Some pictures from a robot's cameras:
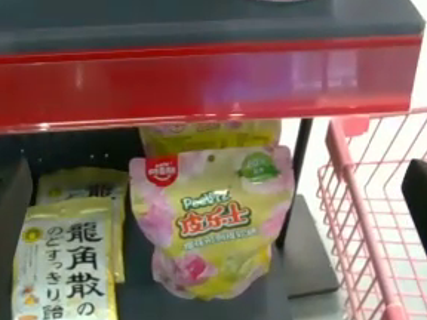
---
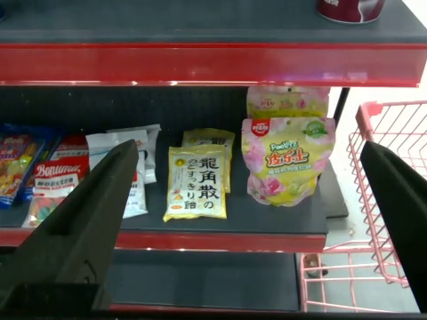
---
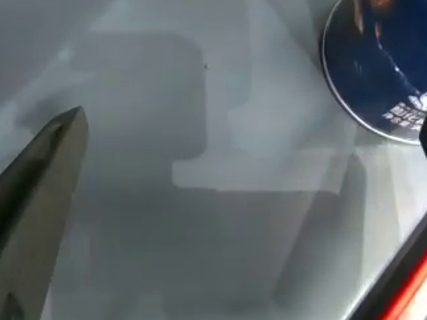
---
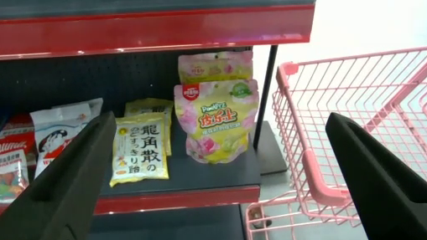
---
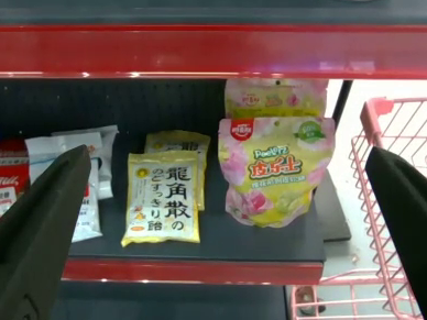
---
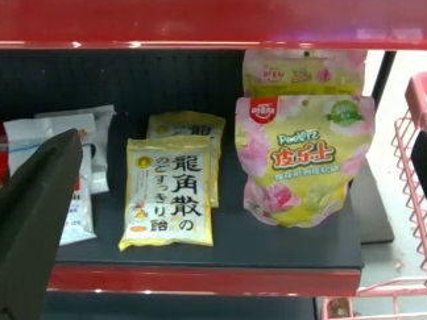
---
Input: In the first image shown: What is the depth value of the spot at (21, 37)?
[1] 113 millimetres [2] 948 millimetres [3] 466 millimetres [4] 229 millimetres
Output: 4
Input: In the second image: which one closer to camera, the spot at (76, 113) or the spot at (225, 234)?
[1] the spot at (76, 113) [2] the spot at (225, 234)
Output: 2
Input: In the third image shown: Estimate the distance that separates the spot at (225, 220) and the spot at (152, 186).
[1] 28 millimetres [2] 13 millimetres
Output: 1
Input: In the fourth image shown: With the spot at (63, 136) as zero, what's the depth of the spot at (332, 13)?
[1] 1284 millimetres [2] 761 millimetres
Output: 1
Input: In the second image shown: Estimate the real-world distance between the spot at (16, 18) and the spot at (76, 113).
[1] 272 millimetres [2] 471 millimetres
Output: 2
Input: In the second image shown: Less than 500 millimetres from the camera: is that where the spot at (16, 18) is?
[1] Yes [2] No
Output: 1
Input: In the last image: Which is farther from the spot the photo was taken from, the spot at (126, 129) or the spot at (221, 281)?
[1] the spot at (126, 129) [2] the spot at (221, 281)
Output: 1
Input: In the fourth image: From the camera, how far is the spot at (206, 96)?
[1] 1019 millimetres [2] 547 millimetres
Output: 2
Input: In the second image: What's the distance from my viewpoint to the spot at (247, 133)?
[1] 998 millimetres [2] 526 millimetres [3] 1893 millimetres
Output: 2
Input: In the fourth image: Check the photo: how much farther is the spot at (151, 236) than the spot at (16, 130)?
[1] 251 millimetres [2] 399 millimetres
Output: 1
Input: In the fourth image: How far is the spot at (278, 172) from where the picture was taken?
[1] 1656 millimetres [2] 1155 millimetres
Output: 2
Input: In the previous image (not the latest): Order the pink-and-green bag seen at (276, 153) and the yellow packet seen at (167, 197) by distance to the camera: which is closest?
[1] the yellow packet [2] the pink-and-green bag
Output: 2
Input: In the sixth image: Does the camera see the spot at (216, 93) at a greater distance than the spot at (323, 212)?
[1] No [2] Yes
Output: 2
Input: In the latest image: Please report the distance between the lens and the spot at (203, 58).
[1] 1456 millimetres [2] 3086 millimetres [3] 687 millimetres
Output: 3
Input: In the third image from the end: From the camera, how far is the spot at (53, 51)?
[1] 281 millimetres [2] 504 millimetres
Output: 1
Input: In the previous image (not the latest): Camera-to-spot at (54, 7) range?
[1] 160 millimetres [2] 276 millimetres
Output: 2
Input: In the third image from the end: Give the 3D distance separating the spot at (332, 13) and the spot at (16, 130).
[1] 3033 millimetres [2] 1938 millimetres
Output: 2
